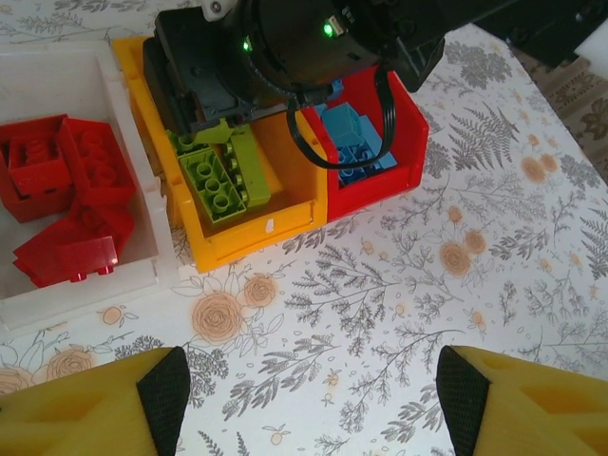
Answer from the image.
Where is the blue lego at (340, 119) vertically relative to where my hand is pointing, in the wrist camera image (meters)?
=> 0.011 metres up
Check: the lime green lego at (241, 157) lies to the left of the end effector?
=> yes
left or right for the yellow-orange bin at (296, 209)
=> left
how much do we shift the wrist sideways to center the fingers on the blue lego at (340, 119)
(in meters)
=> 0.029 metres to the right
